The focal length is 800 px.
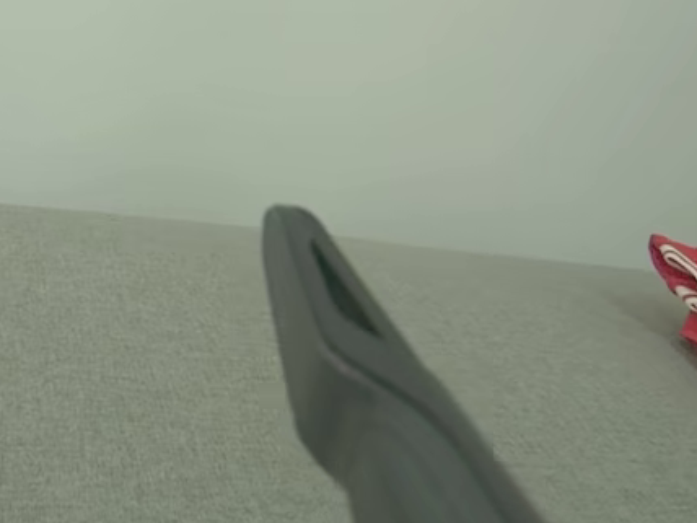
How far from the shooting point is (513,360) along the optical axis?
441 millimetres

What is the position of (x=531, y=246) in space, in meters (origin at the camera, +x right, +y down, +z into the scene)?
(0.150, -0.015, 0.779)

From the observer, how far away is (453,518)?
76 millimetres

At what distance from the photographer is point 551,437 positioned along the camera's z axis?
0.39 metres

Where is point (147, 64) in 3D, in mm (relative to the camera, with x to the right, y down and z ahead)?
(-140, -144, 566)

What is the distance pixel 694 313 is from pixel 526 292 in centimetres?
8.8

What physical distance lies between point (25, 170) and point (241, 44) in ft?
0.62

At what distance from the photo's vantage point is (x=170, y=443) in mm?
299

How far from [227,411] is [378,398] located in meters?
0.25

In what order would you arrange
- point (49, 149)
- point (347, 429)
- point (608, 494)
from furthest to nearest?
point (49, 149)
point (608, 494)
point (347, 429)

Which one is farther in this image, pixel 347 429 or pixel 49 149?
pixel 49 149

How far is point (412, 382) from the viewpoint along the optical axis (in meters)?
0.09

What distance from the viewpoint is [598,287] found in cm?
56.6

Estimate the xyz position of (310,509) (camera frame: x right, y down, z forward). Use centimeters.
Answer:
(-1.4, 8.7, 30.0)

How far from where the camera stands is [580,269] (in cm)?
59.7

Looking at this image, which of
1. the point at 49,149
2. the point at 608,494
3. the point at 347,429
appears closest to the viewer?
the point at 347,429

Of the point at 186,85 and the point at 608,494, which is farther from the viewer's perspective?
the point at 186,85

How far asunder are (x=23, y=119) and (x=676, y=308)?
1.439 ft

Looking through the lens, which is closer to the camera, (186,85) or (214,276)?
(214,276)

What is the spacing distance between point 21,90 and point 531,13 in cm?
39.2

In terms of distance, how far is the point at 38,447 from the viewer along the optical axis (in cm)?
27.1

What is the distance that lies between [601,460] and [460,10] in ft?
1.22

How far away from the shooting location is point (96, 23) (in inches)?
21.03
